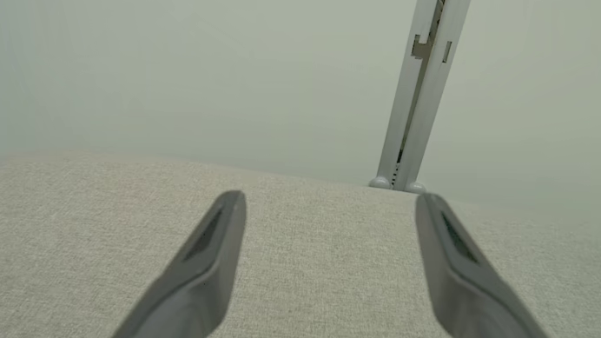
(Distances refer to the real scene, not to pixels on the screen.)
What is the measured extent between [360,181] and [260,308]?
548 mm

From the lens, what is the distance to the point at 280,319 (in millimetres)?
269

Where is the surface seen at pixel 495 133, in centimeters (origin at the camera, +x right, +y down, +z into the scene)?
(34.9, -6.4, 75.1)

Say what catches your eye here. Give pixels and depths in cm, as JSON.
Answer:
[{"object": "pale wall", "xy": [104, 15], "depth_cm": 69.3}]

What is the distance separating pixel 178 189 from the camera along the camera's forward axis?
0.405 meters

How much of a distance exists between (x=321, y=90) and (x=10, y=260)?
1.758ft

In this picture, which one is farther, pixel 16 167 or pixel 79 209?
pixel 16 167

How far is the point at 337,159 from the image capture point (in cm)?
78.6

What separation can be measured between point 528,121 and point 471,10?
224 millimetres

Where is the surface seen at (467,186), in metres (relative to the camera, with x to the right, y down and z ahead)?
(0.320, 0.033, 0.801)

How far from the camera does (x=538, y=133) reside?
29.44 inches

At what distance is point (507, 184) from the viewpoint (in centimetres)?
79.6

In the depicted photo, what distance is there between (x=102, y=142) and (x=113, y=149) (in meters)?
0.022

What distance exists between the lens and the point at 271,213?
38.6 cm

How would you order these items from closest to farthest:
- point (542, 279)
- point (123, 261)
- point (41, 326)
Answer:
1. point (41, 326)
2. point (123, 261)
3. point (542, 279)

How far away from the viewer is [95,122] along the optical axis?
0.773 m

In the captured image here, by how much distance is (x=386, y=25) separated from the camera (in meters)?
0.683

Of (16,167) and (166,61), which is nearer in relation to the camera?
(16,167)
